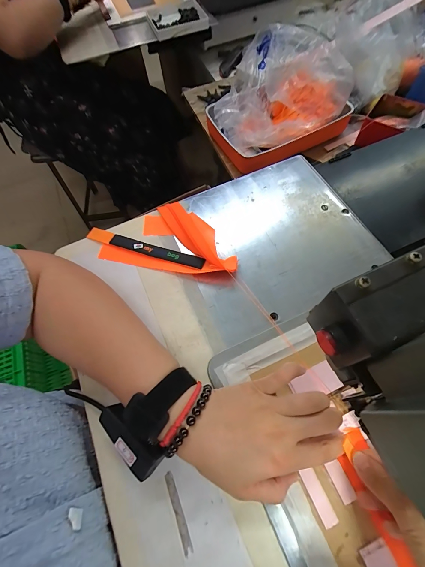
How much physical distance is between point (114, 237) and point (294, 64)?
0.464 meters

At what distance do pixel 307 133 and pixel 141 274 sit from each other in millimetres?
432

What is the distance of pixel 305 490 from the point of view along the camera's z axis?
25.1 centimetres

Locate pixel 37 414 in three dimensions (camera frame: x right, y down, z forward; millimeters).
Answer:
(-166, 124, 253)

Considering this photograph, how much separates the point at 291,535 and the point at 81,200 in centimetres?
159.7

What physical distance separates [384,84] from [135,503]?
82.7cm

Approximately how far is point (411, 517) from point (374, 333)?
15.0 centimetres

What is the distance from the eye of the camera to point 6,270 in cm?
25.2

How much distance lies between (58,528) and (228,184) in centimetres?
43.3

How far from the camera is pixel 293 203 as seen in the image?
0.400 metres

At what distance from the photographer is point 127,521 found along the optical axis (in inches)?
9.84

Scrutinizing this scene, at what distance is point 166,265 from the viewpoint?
35.7 cm

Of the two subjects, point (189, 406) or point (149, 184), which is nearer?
point (189, 406)

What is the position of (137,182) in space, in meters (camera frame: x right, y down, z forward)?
(-0.293, -0.395, 1.045)

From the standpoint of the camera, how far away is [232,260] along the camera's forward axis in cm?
34.4

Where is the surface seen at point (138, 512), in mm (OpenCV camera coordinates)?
(-70, 215, 252)

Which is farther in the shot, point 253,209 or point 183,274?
point 253,209

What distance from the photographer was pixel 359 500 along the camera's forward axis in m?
0.236

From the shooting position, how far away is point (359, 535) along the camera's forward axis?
23.7 centimetres

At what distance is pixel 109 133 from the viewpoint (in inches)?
34.37

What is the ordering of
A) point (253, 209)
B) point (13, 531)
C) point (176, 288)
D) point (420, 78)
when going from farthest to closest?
1. point (420, 78)
2. point (253, 209)
3. point (176, 288)
4. point (13, 531)

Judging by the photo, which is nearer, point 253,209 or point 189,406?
point 189,406

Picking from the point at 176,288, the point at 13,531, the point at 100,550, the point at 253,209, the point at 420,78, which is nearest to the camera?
the point at 13,531
